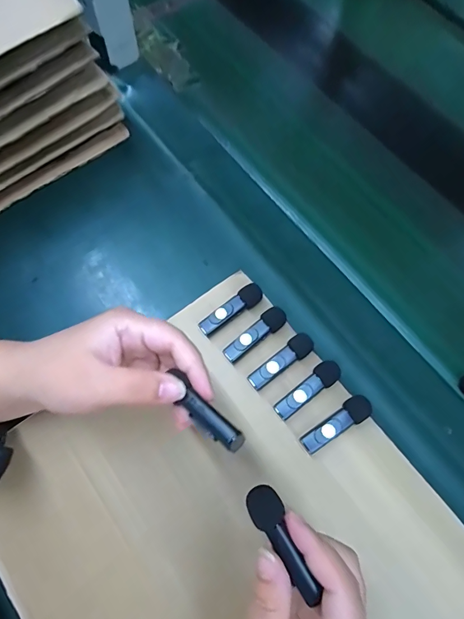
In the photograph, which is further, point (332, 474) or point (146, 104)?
point (146, 104)

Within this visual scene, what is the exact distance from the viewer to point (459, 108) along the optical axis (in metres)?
0.667

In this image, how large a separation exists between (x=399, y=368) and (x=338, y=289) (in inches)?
3.43

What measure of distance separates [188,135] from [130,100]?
0.256ft

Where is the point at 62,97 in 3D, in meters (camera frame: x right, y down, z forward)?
(-0.158, -0.197, 0.355)

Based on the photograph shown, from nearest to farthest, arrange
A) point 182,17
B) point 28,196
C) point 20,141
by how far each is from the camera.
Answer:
point 20,141 → point 28,196 → point 182,17

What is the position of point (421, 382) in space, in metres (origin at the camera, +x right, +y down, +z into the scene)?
(0.161, 0.062, 0.325)

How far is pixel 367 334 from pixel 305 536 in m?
0.183

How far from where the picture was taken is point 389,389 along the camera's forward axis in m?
0.326

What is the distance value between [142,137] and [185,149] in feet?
0.161

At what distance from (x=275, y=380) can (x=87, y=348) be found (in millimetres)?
164

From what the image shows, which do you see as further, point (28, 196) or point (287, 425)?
point (28, 196)

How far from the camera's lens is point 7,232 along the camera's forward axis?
404 millimetres

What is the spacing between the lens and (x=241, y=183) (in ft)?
1.343

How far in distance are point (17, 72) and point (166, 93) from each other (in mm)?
178

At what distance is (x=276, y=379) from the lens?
0.330m

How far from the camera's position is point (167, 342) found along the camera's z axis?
0.782ft

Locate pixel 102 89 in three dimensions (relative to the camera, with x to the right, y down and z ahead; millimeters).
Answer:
(-126, -215, 372)

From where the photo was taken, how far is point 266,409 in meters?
0.323

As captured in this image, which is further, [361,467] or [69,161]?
[69,161]

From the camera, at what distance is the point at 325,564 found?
0.201 metres

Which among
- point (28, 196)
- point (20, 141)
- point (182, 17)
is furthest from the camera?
point (182, 17)

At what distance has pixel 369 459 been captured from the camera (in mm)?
312
